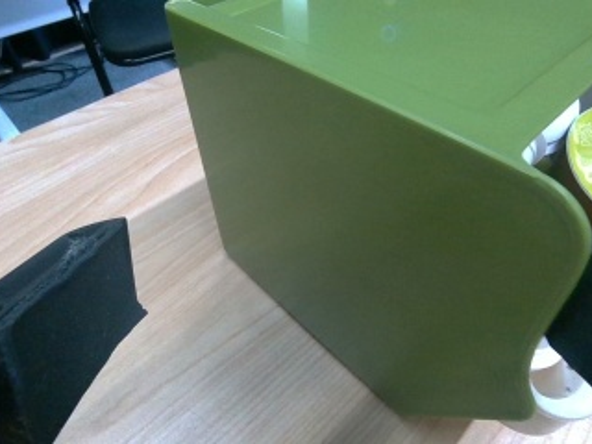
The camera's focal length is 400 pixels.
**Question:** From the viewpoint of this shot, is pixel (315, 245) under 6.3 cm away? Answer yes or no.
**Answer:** no

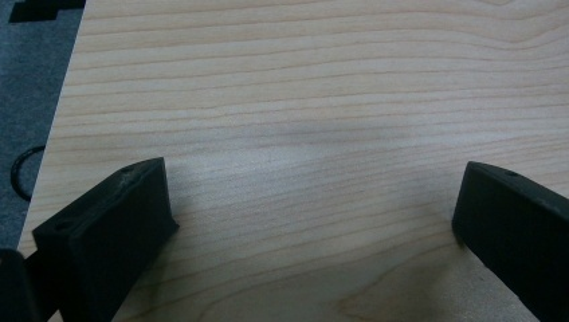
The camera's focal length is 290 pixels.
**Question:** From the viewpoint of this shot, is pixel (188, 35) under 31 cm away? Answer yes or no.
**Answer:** yes

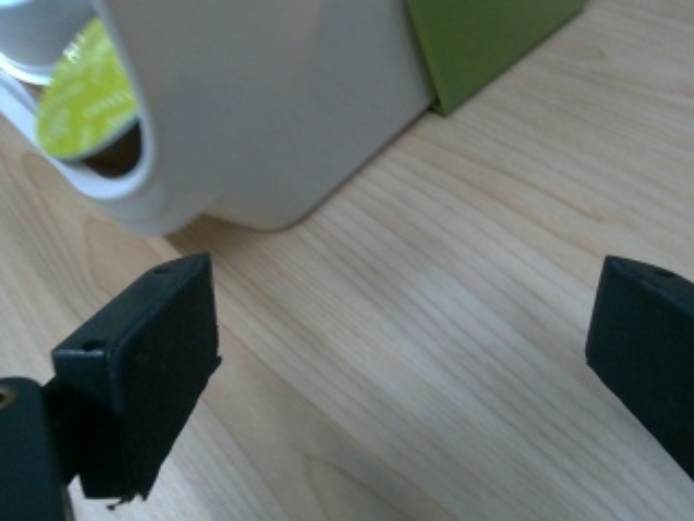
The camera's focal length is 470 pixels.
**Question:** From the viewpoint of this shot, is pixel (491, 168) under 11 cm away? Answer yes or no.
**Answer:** no

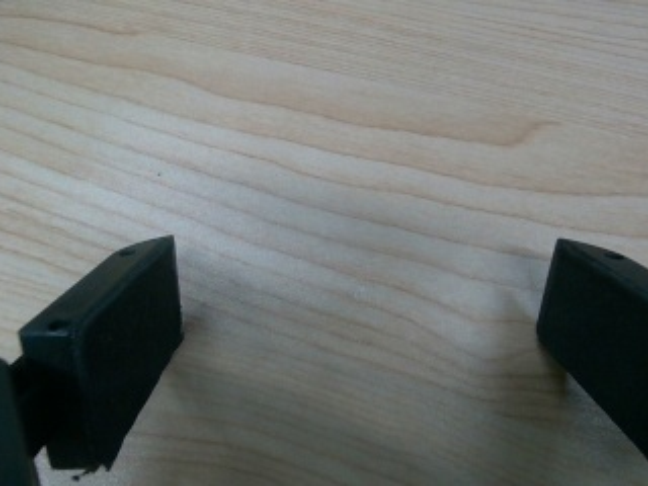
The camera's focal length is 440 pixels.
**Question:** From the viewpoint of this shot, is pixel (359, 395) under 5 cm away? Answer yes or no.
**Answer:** no

